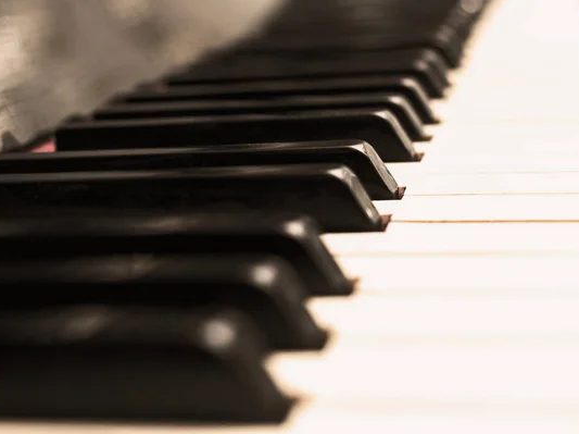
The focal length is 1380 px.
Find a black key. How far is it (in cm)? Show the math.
Position in the image: (241, 133)
Opposite edges: (55, 133), (404, 133)
Span in the image = 404 - 55 = 349 px
Actual span ≈ 8.7 cm
Distance from the camera = focal length × actual span / span in the image = 1380 × 8.7 / 349 = 34.4 cm
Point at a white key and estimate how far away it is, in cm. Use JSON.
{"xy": [508, 163], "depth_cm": 33.4}
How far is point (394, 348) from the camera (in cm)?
24.7
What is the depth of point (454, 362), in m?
0.242
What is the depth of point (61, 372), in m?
0.237
